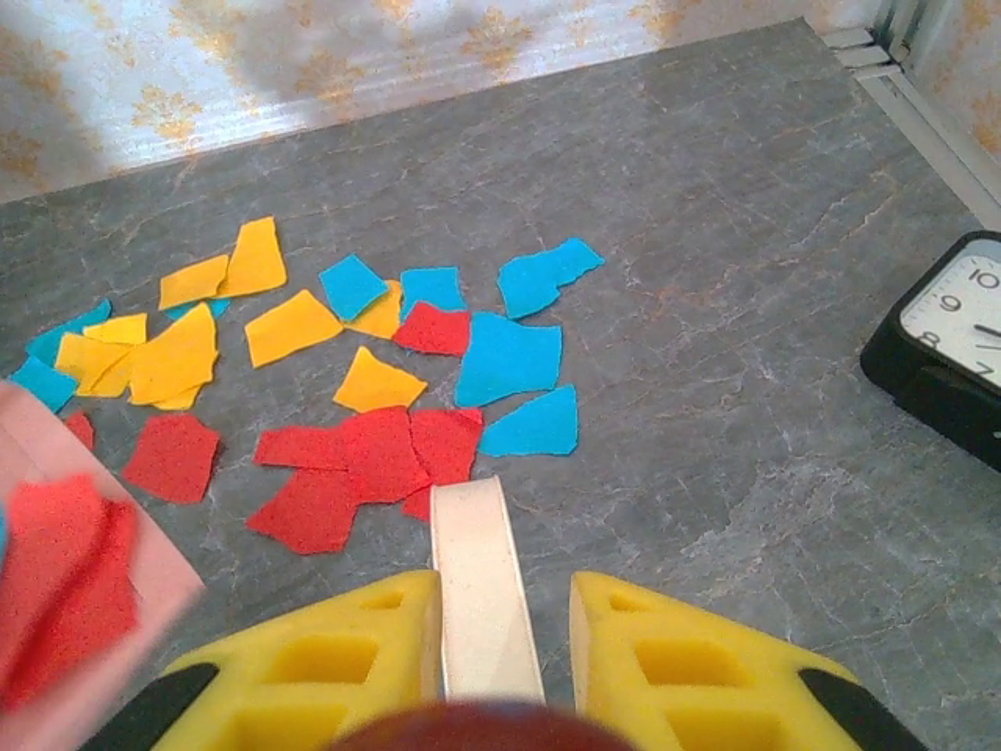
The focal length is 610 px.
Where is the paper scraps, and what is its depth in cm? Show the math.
Pixel: (377, 446)
Endpoints: (274, 496), (475, 457)
Size in the image = √((475 - 274)² + (496 - 457)²) = 205 px
Real size ≈ 11.8 cm
Distance = focal length × real size / size in the image = 610 × 11.8 / 205 = 35.1 cm
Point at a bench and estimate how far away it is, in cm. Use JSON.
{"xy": [753, 313], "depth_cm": 37.1}
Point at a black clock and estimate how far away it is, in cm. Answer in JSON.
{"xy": [947, 343], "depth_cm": 30.9}
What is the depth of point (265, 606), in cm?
31.6
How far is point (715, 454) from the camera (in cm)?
32.7
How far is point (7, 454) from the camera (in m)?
0.22
